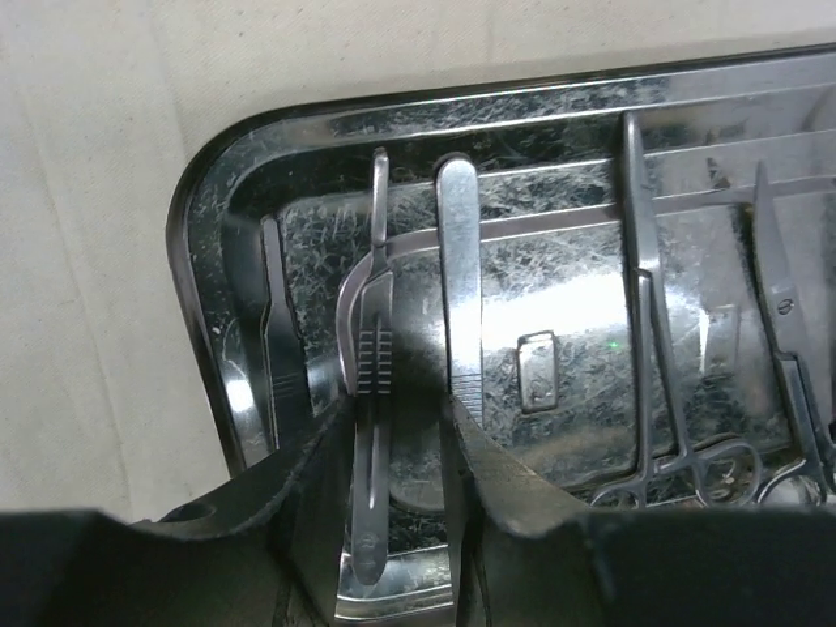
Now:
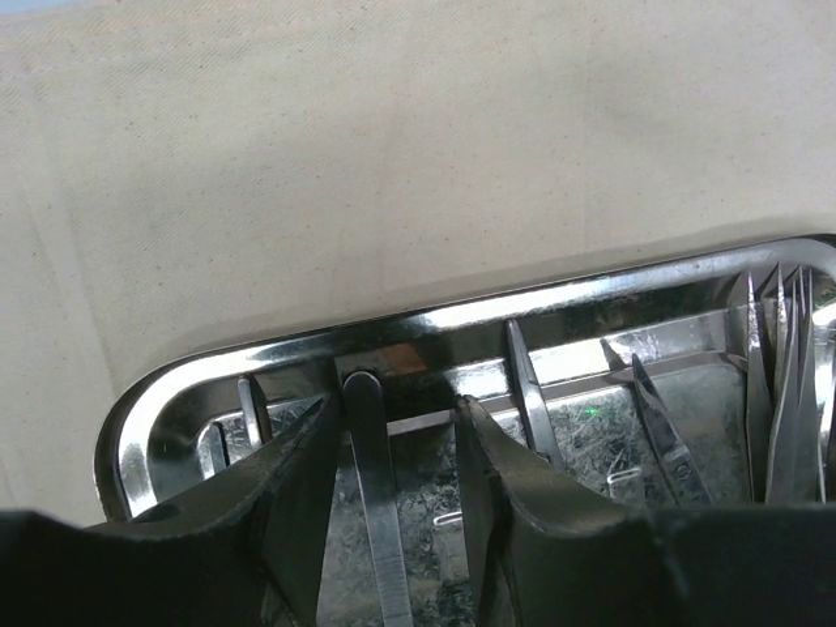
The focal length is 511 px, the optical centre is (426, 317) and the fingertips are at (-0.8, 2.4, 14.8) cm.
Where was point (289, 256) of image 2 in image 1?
[387, 14]
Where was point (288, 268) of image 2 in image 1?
[385, 28]
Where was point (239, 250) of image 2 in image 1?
[335, 0]
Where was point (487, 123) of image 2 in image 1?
out of view
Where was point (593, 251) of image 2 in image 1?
[726, 38]
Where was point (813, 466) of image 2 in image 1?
out of view
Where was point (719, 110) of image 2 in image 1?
out of view
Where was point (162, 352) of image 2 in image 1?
[238, 117]
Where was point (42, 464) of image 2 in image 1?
[106, 243]
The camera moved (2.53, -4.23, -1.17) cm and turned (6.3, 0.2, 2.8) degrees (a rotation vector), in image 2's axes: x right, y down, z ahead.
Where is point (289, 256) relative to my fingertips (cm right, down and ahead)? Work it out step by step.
Same point in image 1: (387, 14)
Lens distortion: small
Without the rotation = (387, 14) rotated by (-6.3, -0.2, -2.8) degrees = (375, 88)
Shift in y = 88 − 256 = -168 px
Pixels from centre = 88 − 317 = -229 px
Depth = (focal length × move down − pixels from centre × move ahead) / shift = (511 × (-4.23) − (-229) × (-1.17)) / (-168) = (-2161.53 − 267.93) / (-168) = -2429.46 / (-168) = 14.5 cm
Right of the camera = (x − centre x) × depth / focal length = (289 − 426) × 14.5 / 511 = -3.9 cm
Down from the camera = (y − centre y) × depth / focal length = (256 − 317) × 14.5 / 511 = -1.7 cm
Offset = (right, down, depth) − fingertips = (-3.9, -1.7, 14.5) − (-0.8, 2.4, 14.8) = (-3.1, -4.1, -0.3) cm
Would the fingertips close on that exact spot? no
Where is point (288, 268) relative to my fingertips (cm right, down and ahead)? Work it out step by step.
Same point in image 1: (385, 28)
Lens distortion: small
Without the rotation = (385, 28) rotated by (-6.3, -0.2, -2.8) degrees = (373, 100)
Shift in y = 100 − 268 = -168 px
Pixels from centre = 100 − 317 = -217 px
Depth = (focal length × move down − pixels from centre × move ahead) / shift = (511 × (-4.23) − (-217) × (-1.17)) / (-168) = (-2161.53 − 253.89) / (-168) = -2415.42 / (-168) = 14.4 cm
Right of the camera = (x − centre x) × depth / focal length = (288 − 426) × 14.4 / 511 = -3.9 cm
Down from the camera = (y − centre y) × depth / focal length = (268 − 317) × 14.4 / 511 = -1.4 cm
Offset = (right, down, depth) − fingertips = (-3.9, -1.4, 14.4) − (-0.8, 2.4, 14.8) = (-3.1, -3.8, -0.4) cm
Would the fingertips close on that exact spot? no
